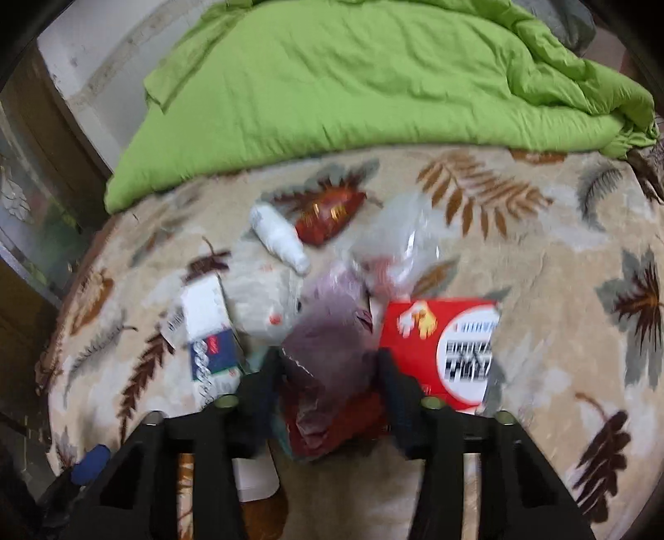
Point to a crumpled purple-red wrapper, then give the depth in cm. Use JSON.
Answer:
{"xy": [327, 352], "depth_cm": 10.3}

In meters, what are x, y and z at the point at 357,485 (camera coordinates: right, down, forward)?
(0.017, 0.111, 0.110)

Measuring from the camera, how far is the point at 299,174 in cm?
31.2

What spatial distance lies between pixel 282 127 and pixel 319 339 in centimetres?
32.2

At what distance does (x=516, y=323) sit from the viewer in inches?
5.15

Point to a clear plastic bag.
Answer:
(401,236)

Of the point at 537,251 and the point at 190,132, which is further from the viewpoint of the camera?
the point at 190,132

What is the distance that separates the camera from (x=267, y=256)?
233 mm

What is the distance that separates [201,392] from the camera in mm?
130

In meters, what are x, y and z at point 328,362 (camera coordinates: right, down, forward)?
(0.000, 0.031, 0.101)

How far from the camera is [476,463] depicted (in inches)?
3.80

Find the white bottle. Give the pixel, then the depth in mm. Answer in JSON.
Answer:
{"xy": [278, 236], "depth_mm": 208}

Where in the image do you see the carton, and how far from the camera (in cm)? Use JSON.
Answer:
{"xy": [207, 328], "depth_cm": 15.4}

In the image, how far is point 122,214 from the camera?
46.3 cm

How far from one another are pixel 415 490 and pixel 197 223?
1.188ft

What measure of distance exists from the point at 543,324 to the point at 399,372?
0.115 metres

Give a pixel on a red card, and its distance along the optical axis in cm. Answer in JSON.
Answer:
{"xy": [448, 348], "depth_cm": 11.8}

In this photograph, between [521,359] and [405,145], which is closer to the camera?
[521,359]

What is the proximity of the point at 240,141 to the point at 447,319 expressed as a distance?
14.73 inches

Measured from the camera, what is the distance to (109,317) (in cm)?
26.2

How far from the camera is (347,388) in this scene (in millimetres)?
101

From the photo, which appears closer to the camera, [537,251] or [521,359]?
[521,359]
